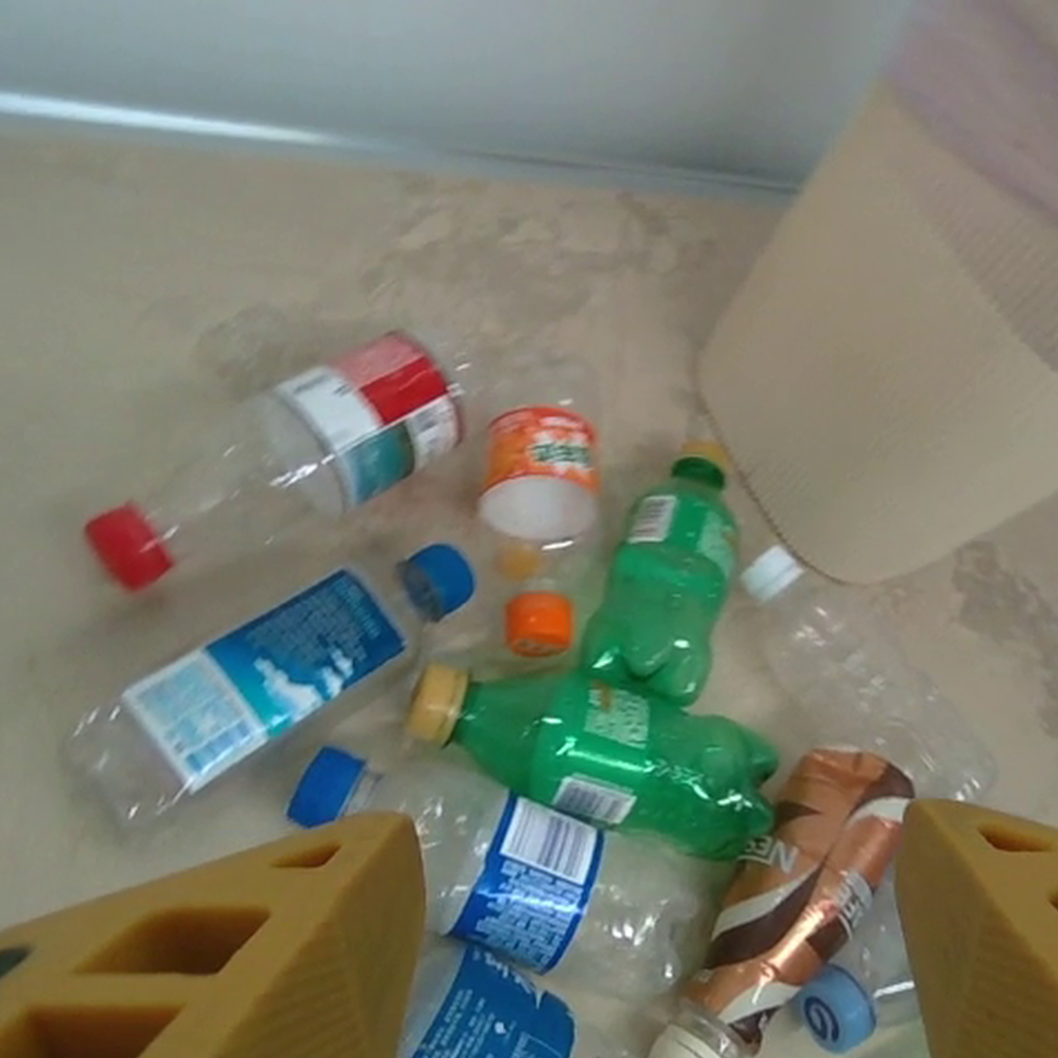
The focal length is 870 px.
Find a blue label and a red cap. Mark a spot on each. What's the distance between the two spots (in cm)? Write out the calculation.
Blue label: at (529, 899), depth ≈ 31.0 cm
Red cap: at (125, 542), depth ≈ 32.4 cm
Gap across the image ≈ 20.1 cm
Depth gap = 32.4 - 31.0 = 1.4 cm
Distance = √(gap across the image² + depth gap²) = √(20.1² + 1.4²) = 20.1 cm
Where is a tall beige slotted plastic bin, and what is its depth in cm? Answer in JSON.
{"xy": [928, 355], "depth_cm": 40.9}
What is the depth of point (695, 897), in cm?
38.4
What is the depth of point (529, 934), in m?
0.31
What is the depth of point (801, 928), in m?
0.35
